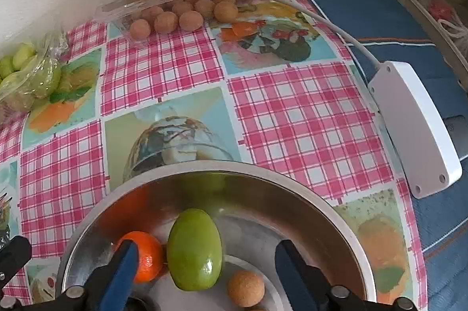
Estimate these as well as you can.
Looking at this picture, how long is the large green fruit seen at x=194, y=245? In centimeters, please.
5.5
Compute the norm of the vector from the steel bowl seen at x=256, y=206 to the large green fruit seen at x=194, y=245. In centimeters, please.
5.2
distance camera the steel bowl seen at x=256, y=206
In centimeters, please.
16.8
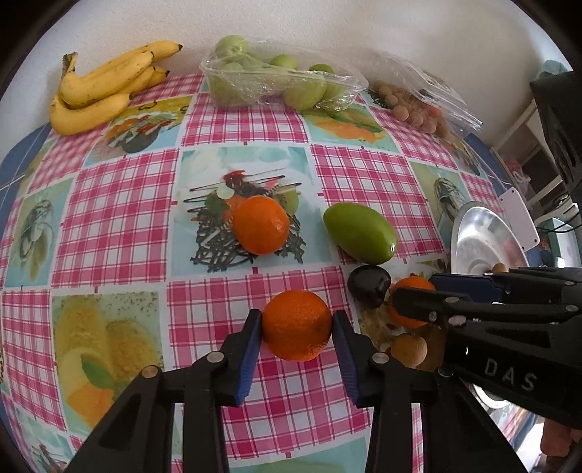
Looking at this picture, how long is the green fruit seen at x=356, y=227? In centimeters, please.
5.6
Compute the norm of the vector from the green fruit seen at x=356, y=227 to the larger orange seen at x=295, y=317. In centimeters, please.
7.3
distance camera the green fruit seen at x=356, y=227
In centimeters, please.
14.4
